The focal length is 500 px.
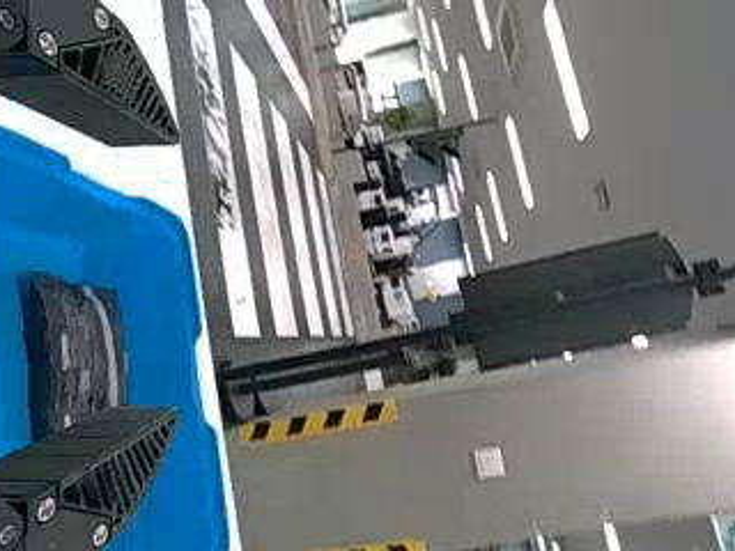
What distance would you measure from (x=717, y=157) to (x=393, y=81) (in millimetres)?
6932

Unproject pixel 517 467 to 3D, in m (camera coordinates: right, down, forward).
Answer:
(0.677, 0.867, 2.263)

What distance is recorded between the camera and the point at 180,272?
47.7 cm

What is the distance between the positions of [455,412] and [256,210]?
6.529ft

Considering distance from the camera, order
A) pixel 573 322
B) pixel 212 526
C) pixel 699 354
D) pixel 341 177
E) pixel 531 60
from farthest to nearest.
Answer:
1. pixel 341 177
2. pixel 531 60
3. pixel 699 354
4. pixel 573 322
5. pixel 212 526

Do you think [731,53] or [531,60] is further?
[531,60]

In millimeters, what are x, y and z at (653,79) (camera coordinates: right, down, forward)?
(1800, -1240, 3153)

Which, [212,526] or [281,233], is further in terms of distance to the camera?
[281,233]

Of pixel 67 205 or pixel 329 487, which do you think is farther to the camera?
pixel 329 487

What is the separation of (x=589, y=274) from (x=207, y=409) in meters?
1.420

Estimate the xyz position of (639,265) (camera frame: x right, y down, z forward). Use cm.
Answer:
(89.1, -3.4, 164.8)

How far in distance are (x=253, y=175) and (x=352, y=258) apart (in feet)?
13.383

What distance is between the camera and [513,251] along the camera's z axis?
27.871 feet

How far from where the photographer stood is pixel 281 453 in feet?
7.915

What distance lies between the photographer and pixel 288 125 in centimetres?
515.5

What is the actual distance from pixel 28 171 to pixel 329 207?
253.70 inches

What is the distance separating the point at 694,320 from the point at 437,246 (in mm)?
8321

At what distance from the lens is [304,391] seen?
3.785 metres

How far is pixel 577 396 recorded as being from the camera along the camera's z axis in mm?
2270

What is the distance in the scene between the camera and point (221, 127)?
10.254ft

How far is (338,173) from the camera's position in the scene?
733.8 cm

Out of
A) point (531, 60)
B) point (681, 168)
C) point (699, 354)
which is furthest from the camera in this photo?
point (531, 60)

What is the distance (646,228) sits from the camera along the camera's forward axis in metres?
3.652
